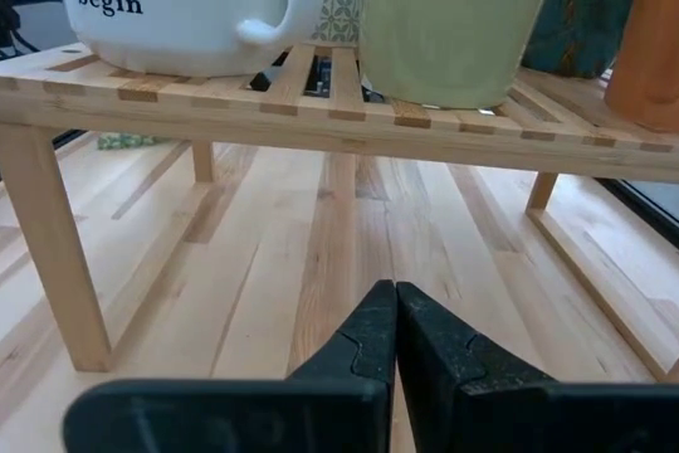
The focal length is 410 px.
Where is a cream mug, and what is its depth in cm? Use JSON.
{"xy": [196, 38], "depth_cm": 17.9}
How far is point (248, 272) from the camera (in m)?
0.36
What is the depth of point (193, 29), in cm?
17.7
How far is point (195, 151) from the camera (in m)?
0.48
